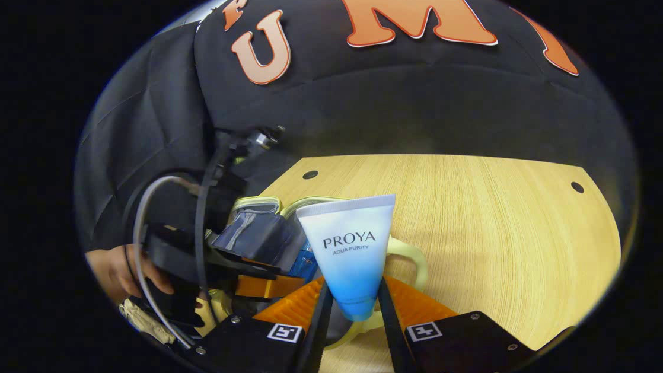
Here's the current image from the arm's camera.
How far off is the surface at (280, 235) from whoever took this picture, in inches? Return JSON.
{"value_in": 13.1}
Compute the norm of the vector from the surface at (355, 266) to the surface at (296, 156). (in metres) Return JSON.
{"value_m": 0.663}
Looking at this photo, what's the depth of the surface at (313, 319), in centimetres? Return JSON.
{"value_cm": 7.9}
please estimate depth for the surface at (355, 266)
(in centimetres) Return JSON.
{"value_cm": 10.1}
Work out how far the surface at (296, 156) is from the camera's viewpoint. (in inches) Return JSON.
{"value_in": 28.3}
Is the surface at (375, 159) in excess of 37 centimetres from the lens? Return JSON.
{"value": true}
